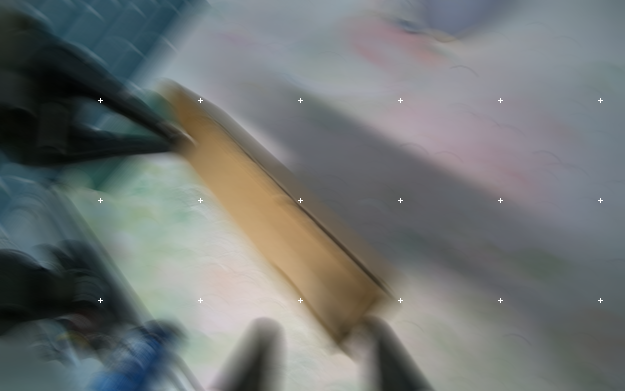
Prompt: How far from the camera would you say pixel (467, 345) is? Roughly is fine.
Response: Approx. 22 cm.

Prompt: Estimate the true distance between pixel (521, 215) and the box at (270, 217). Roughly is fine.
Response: Approx. 26 cm.

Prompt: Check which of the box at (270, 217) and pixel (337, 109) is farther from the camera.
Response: Pixel (337, 109).

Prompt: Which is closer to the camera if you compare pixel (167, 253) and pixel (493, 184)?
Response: Pixel (493, 184).

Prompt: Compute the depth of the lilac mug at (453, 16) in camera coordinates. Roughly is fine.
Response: Approx. 25 cm.

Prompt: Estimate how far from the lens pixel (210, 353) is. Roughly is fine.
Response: Approx. 29 cm.

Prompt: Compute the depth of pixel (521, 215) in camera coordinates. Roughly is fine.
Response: Approx. 24 cm.

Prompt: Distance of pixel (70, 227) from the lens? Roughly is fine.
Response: Approx. 42 cm.

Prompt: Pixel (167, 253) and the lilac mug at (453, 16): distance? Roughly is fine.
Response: Approx. 49 cm.

